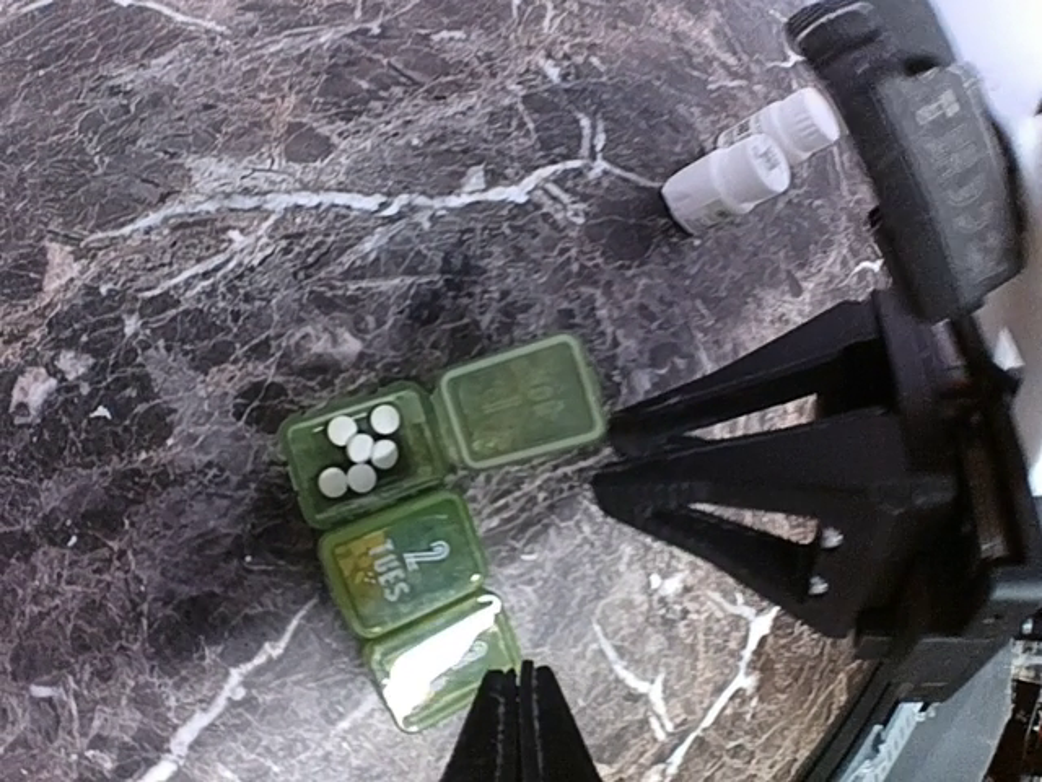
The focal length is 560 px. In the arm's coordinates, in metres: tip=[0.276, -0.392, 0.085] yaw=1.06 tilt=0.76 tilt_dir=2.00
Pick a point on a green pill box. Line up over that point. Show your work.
Green pill box: at (391, 546)
Going straight down, the gripper lands at: (431, 635)
Error right in the picture ≈ -0.010 m
Error up in the picture ≈ 0.024 m
Picture right, in the arm's axes = (cos(yaw), sin(yaw)) = (cos(1.06), sin(1.06)) = (0.489, 0.872)
Picture up, in the arm's axes = (-sin(yaw), cos(yaw)) = (-0.872, 0.489)
Move = error right × picture right + error up × picture up = -0.010 × (0.489, 0.872) + 0.024 × (-0.872, 0.489) = (-0.026, 0.003) m
Target = tip + move = (0.276, -0.392) + (-0.026, 0.003) = (0.250, -0.389) m
Distance to move = √((-0.026)² + 0.003²) = 0.026 m
Lined up before the move (within 0.02 m)? 0.026 ≥ 0.02, so no
